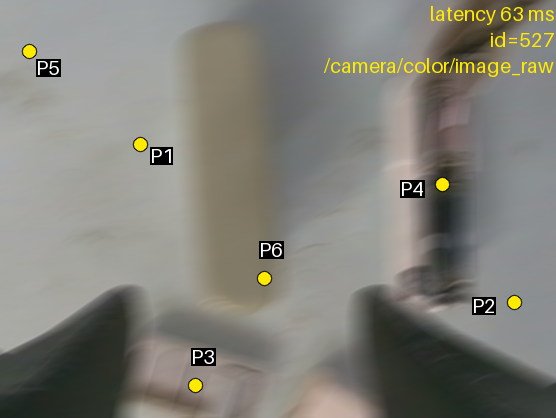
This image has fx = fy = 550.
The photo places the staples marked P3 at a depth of 24.4cm.
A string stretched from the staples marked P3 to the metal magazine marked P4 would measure 13.7cm.
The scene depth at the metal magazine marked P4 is 22.5cm.
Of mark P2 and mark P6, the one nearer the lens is mark P6.
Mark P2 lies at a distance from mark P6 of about 13.3cm.
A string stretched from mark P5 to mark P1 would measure 5.9cm.
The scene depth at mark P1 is 23.4cm.
